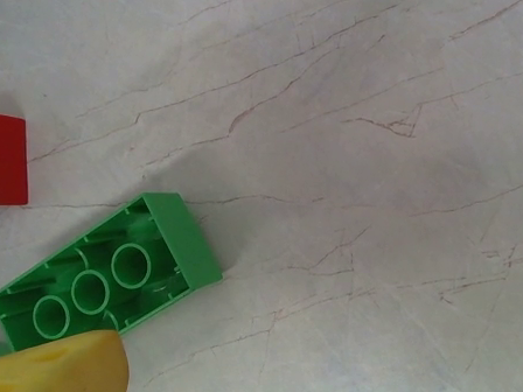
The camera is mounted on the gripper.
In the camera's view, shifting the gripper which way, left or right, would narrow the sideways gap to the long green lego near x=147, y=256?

Left

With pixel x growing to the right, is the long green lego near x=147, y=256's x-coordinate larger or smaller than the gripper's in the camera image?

Smaller

